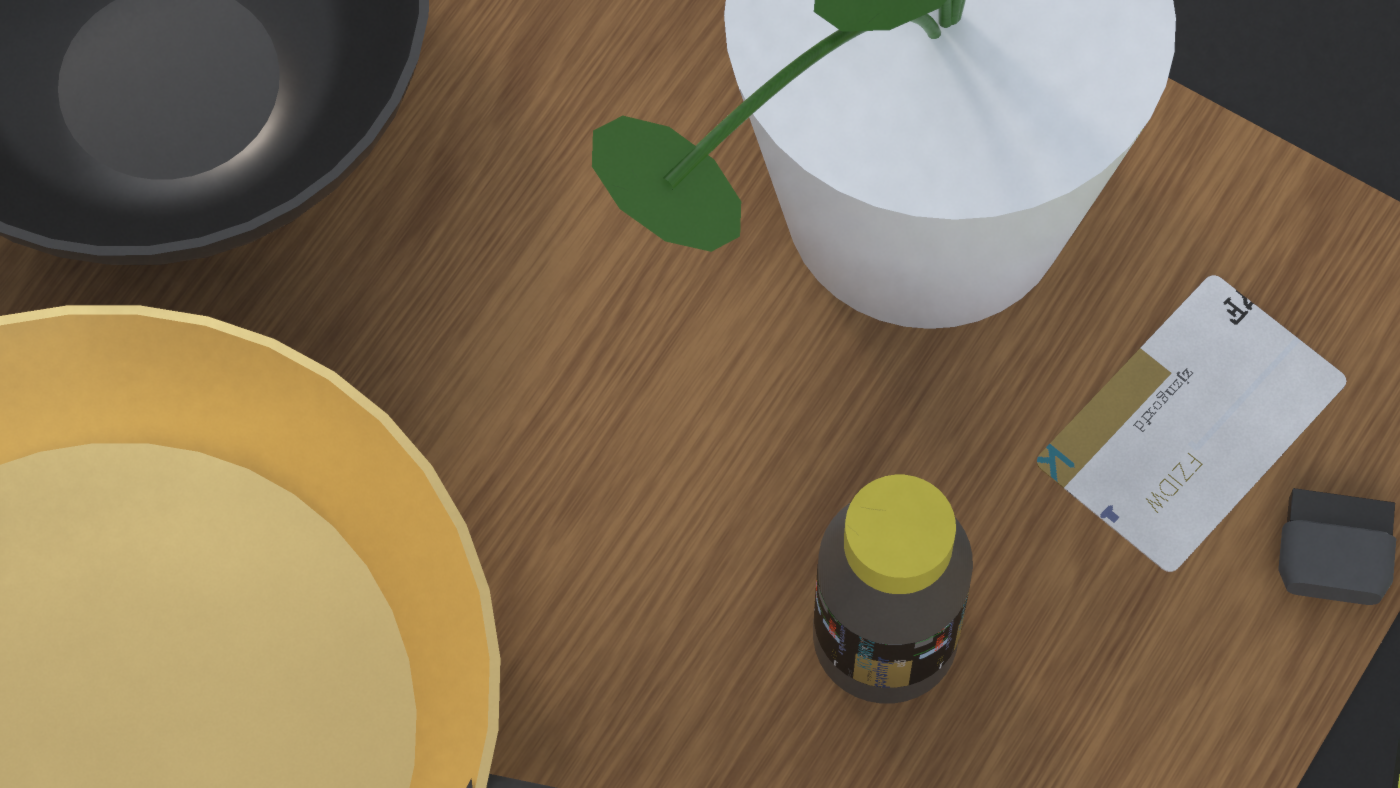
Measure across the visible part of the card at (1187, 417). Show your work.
True size ≈ 5.4 cm
Edge pixels: (1127, 362), (1257, 481)
Size in pixels = √((1257 − 1127)² + (481 − 362)²) = 176 px
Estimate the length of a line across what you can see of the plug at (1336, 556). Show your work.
True size ≈ 3.2 cm
Edge pixels: (1331, 599), (1345, 495)
Size in pixels = √((1345 − 1331)² + (599 − 495)²) = 105 px
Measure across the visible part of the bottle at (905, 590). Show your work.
True size ≈ 4.2 cm
Edge pixels: (817, 576), (966, 601)
Size in pixels = √((966 − 817)² + (601 − 576)²) = 151 px
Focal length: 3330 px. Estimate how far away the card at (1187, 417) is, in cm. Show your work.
Distance from the camera = focal length × true size / size in pixels = 3330 × 5.4 / 176 = 102.2 cm
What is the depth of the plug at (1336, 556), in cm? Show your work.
Distance from the camera = focal length × true size / size in pixels = 3330 × 3.2 / 105 = 101.5 cm
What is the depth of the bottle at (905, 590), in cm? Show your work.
Distance from the camera = focal length × true size / size in pixels = 3330 × 4.2 / 151 = 92.6 cm
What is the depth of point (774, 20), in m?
0.936
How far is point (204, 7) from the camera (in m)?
1.065
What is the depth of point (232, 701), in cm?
97.3
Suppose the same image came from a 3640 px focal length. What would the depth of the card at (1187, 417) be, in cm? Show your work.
Distance from the camera = focal length × true size / size in pixels = 3640 × 5.4 / 176 = 111.7 cm
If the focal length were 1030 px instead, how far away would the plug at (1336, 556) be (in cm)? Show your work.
Distance from the camera = focal length × true size / size in pixels = 1030 × 3.2 / 105 = 31.4 cm
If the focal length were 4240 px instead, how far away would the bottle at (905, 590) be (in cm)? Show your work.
Distance from the camera = focal length × true size / size in pixels = 4240 × 4.2 / 151 = 117.9 cm
